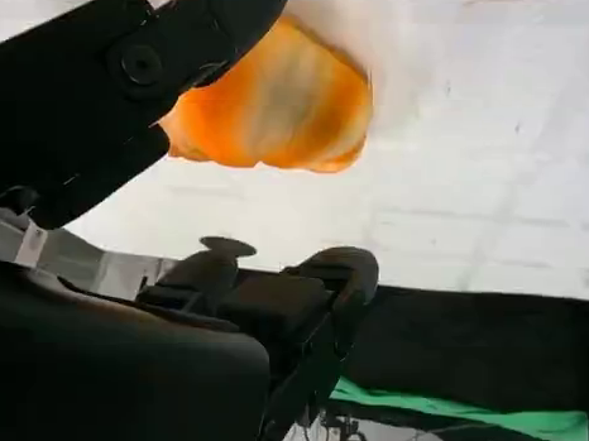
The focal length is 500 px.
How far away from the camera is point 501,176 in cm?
27.1

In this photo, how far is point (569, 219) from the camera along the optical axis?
305mm

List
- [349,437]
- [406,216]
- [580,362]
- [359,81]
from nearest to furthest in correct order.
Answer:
[359,81] < [406,216] < [580,362] < [349,437]

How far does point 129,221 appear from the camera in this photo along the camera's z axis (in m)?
0.47

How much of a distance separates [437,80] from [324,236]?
8.61 inches

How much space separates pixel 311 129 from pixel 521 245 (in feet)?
0.76

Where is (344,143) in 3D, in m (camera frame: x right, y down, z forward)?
(0.020, -0.031, 0.203)

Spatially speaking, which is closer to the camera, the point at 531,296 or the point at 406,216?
the point at 406,216

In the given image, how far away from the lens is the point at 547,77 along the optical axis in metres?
0.20

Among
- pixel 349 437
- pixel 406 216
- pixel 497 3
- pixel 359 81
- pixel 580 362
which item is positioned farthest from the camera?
pixel 349 437

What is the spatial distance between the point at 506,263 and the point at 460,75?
0.783 ft

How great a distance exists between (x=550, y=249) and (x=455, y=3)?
0.805ft

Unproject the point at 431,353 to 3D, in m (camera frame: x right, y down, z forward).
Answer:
(0.208, 0.203, 0.759)

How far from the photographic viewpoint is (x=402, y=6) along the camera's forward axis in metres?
0.17

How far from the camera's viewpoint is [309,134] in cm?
19.4

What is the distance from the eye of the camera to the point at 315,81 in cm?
18.8

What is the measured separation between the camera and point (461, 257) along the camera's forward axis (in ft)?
1.31

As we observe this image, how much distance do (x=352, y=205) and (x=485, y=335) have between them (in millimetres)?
514

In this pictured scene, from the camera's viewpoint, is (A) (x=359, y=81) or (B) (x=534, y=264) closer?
(A) (x=359, y=81)

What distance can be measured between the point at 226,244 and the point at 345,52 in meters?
0.31

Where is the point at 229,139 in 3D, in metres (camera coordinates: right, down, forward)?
(-0.025, -0.031, 0.187)

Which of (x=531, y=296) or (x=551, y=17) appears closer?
(x=551, y=17)

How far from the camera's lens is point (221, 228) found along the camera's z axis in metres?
0.44
